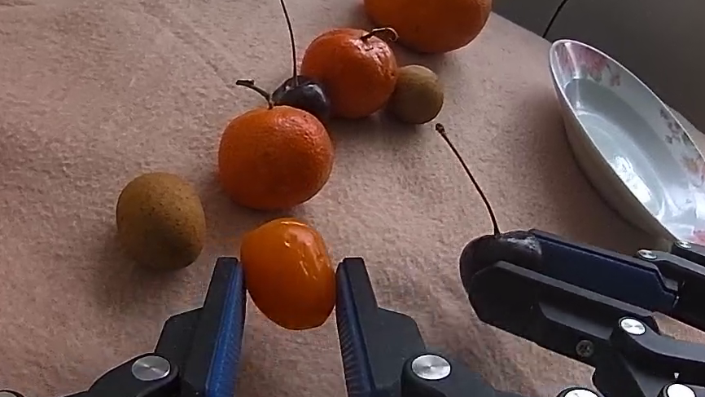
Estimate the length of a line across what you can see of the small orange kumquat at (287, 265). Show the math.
Actual size ~ 2.9 cm
Edges: (274, 219), (305, 330)
Apparent size = sqrt((305 - 274)**2 + (330 - 219)**2) = 115 px
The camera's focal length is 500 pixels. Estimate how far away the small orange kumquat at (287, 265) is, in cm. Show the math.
Distance = focal length * actual size / apparent size = 500 * 2.9 / 115 = 12.6 cm
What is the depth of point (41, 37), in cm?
18.1
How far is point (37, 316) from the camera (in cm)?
11.2
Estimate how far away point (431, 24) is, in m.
0.25
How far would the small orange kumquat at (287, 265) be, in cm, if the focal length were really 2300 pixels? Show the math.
Distance = focal length * actual size / apparent size = 2300 * 2.9 / 115 = 58.0 cm
